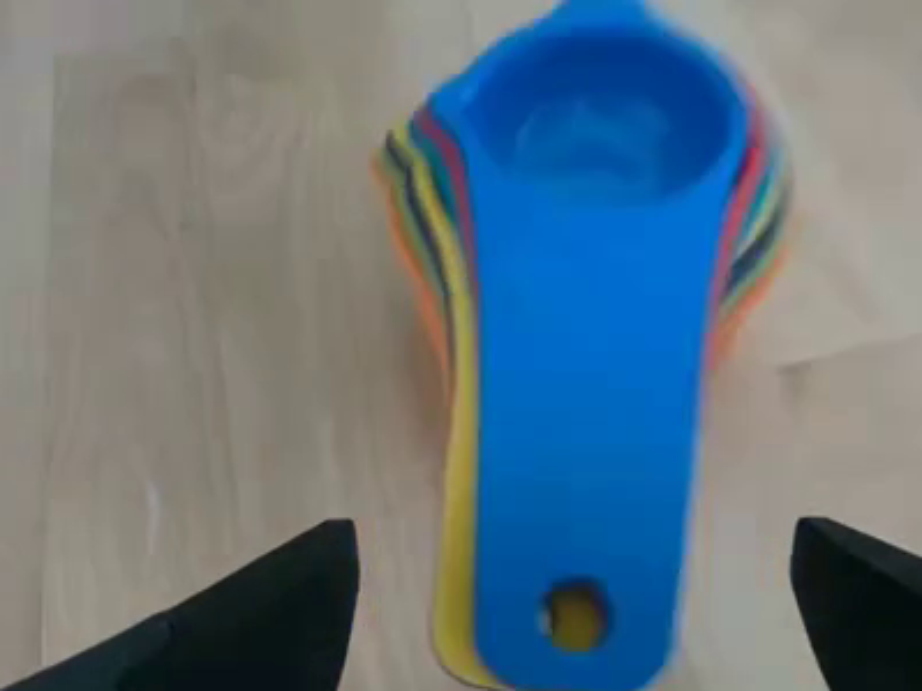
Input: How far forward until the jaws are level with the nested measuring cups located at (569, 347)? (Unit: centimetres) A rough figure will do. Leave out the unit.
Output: 2
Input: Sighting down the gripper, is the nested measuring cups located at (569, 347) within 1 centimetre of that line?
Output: no
